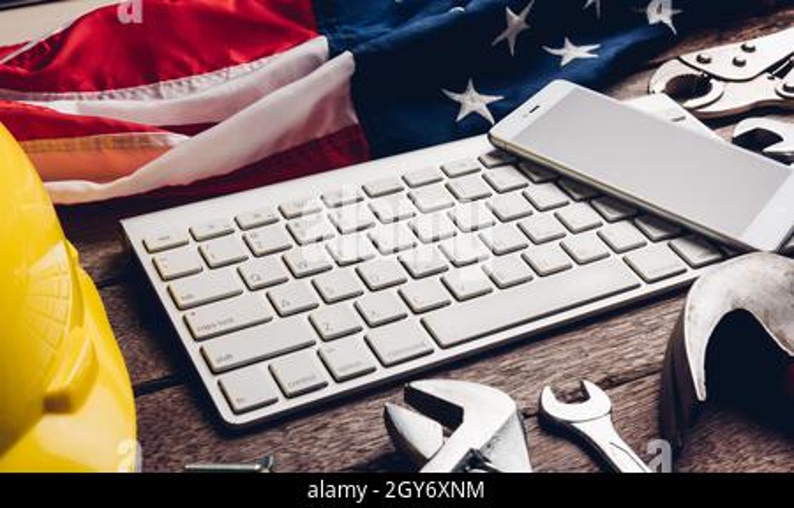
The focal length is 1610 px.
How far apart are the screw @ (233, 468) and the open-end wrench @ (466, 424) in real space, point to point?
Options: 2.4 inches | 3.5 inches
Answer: 3.5 inches
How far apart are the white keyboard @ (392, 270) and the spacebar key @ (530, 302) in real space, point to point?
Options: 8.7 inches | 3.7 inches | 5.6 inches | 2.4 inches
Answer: 2.4 inches
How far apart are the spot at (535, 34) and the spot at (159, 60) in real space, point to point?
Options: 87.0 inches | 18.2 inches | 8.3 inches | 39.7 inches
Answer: 8.3 inches
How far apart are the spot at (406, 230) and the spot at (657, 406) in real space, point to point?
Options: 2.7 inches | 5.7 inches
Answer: 5.7 inches
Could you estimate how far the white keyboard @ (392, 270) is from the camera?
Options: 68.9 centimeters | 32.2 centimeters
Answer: 68.9 centimeters
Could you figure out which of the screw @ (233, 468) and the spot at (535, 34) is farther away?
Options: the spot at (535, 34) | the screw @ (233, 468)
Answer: the spot at (535, 34)
